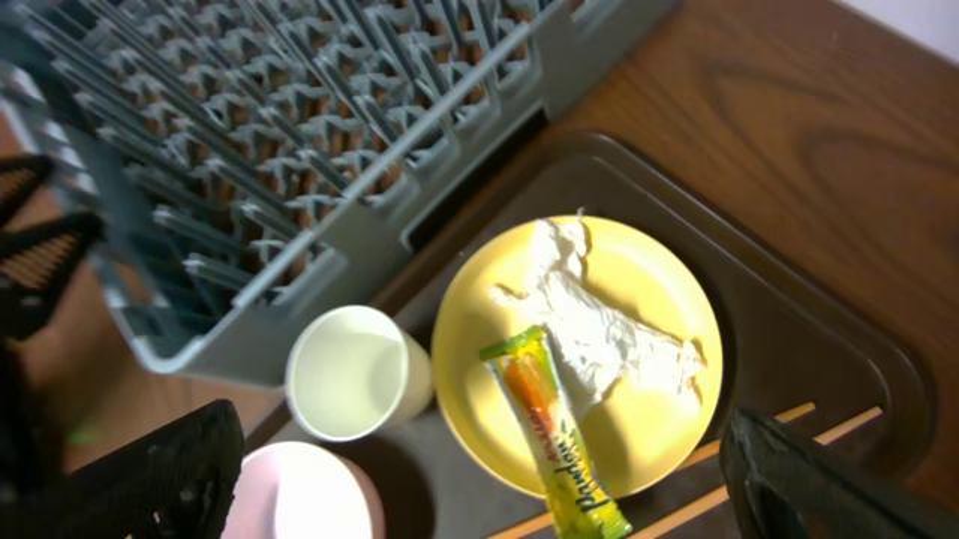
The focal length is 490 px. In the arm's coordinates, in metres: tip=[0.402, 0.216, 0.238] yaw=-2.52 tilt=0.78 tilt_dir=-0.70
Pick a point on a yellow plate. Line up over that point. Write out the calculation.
Yellow plate: at (640, 433)
Where the gripper would land: (559, 435)
Error right in the image ≈ 0.049 m
Error up in the image ≈ 0.002 m
Image right, in the arm's axes = (cos(yaw), sin(yaw)) = (cos(-2.52), sin(-2.52)) = (-0.813, -0.582)
Image up, in the arm's axes = (-sin(yaw), cos(yaw)) = (0.582, -0.813)
Move = error right × image right + error up × image up = 0.049 × (-0.813, -0.582) + 0.002 × (0.582, -0.813) = (-0.039, -0.030) m
Target = tip + move = (0.402, 0.216) + (-0.039, -0.030) = (0.363, 0.186) m
Distance to move = √((-0.039)² + (-0.030)²) = 0.049 m
Already lined up (within 0.02 m)? 0.049 ≥ 0.02, so no
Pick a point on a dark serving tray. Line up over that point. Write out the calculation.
Dark serving tray: at (806, 352)
Where the gripper would land: (559, 435)
Error right in the image ≈ 0.152 m
Error up in the image ≈ 0.050 m
Image right, in the arm's axes = (cos(yaw), sin(yaw)) = (cos(-2.52), sin(-2.52)) = (-0.813, -0.582)
Image up, in the arm's axes = (-sin(yaw), cos(yaw)) = (0.582, -0.813)
Move = error right × image right + error up × image up = 0.152 × (-0.813, -0.582) + 0.050 × (0.582, -0.813) = (-0.094, -0.129) m
Target = tip + move = (0.402, 0.216) + (-0.094, -0.129) = (0.308, 0.087) m
Distance to move = √((-0.094)² + (-0.129)²) = 0.160 m
Already lined up (within 0.02 m)? 0.160 ≥ 0.02, so no
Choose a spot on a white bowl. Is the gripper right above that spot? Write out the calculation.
White bowl: at (304, 493)
Where the gripper would land: (559, 435)
Error right in the image ≈ -0.178 m
Error up in the image ≈ -0.040 m
Image right, in the arm's axes = (cos(yaw), sin(yaw)) = (cos(-2.52), sin(-2.52)) = (-0.813, -0.582)
Image up, in the arm's axes = (-sin(yaw), cos(yaw)) = (0.582, -0.813)
Move = error right × image right + error up × image up = -0.178 × (-0.813, -0.582) + (-0.040) × (0.582, -0.813) = (0.121, 0.136) m
Target = tip + move = (0.402, 0.216) + (0.121, 0.136) = (0.523, 0.352) m
Distance to move = √(0.121² + 0.136²) = 0.182 m
Lined up (within 0.02 m)? 0.182 ≥ 0.02, so no
